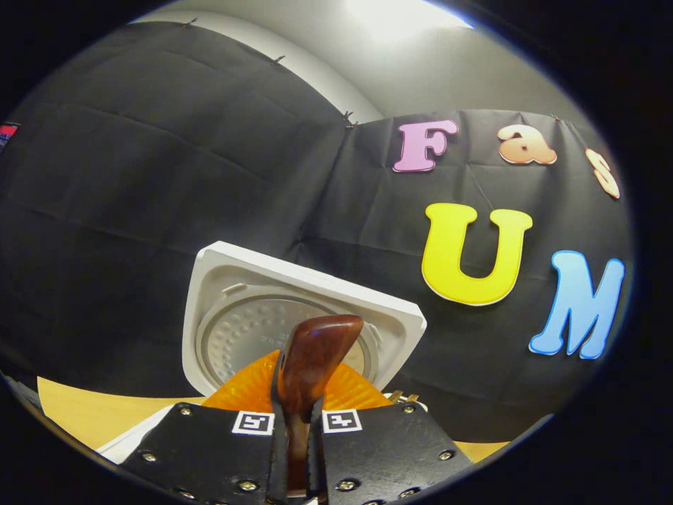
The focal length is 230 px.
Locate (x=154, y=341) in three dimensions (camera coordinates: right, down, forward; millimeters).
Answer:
(-644, 378, 555)

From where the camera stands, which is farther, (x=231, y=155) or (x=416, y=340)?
(x=231, y=155)

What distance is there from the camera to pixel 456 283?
0.519 meters

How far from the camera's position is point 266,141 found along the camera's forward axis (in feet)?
2.556

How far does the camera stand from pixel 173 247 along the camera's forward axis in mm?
602

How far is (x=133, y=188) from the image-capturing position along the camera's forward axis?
46.7cm

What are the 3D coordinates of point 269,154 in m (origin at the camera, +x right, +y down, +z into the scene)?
(-0.252, -0.453, 0.800)

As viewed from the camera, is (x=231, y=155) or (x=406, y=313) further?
(x=231, y=155)

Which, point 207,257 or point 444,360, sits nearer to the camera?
point 207,257

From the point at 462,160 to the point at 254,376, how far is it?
83.8 cm

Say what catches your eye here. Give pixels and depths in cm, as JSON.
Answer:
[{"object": "wooden spoon", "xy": [310, 361], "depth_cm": 8.5}, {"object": "white lid", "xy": [293, 309], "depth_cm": 16.7}]

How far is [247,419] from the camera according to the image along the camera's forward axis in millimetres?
58

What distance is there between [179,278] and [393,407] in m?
0.790

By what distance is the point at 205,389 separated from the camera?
0.479 feet

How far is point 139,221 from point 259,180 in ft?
1.572

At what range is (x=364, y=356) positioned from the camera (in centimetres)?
17.7

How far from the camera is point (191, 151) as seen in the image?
0.582 m

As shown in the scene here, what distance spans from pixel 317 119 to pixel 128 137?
0.889m
